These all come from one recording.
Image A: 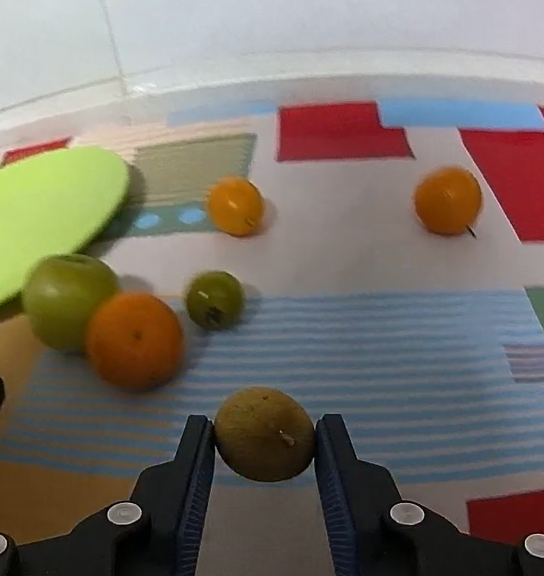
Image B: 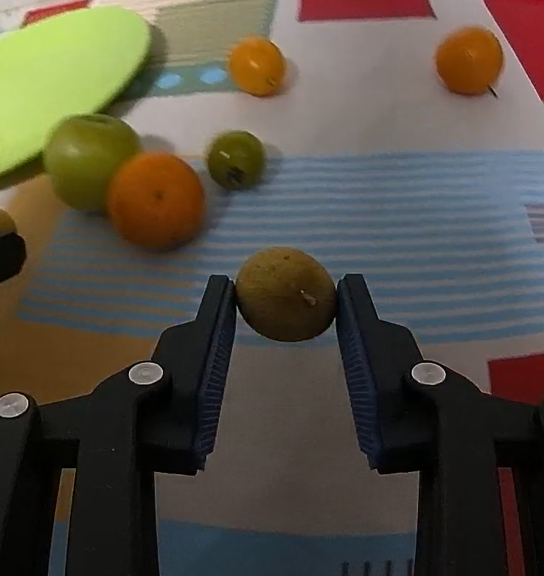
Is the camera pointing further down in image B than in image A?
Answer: yes
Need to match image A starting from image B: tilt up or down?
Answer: up
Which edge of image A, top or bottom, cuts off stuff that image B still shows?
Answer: bottom
